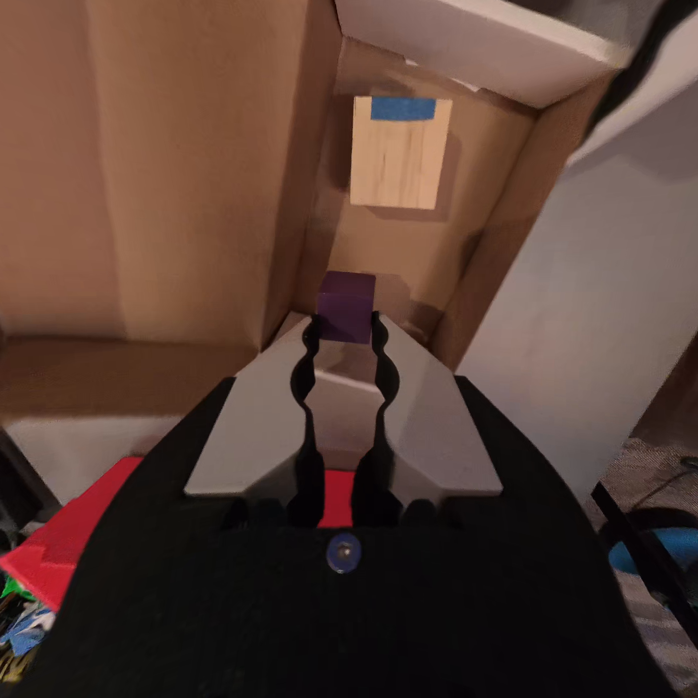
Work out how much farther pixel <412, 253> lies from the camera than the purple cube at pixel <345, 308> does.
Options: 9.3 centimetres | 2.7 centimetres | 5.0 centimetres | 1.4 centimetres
5.0 centimetres
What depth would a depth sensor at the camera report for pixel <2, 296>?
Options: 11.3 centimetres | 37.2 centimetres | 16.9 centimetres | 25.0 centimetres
11.3 centimetres
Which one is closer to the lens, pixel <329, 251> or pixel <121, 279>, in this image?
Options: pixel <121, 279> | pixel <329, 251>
pixel <121, 279>
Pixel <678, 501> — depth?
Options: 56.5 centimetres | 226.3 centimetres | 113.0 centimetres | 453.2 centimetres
113.0 centimetres
